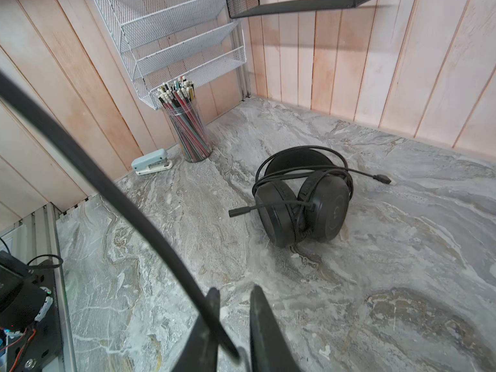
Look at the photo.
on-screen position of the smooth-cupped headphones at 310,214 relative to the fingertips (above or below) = above
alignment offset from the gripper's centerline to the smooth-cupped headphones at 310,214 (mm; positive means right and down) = 111, 97
